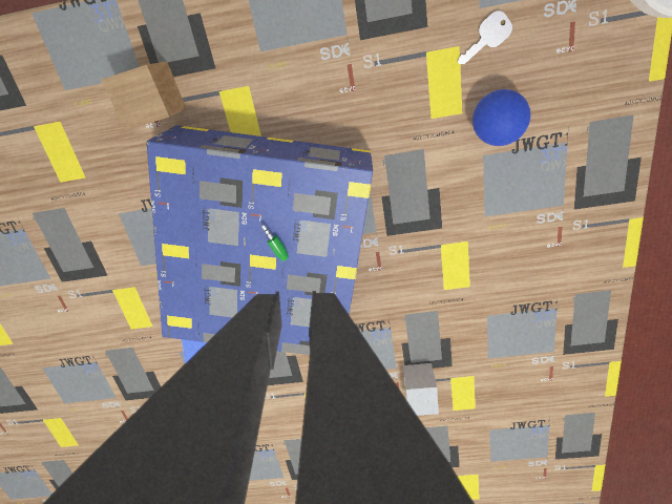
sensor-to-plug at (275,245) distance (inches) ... 13.5
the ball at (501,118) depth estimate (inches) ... 12.6
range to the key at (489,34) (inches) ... 13.0
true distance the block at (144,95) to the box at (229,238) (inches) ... 4.9
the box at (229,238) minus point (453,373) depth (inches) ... -5.3
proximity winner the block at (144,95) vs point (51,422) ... block at (144,95)
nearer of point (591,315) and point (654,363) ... point (591,315)
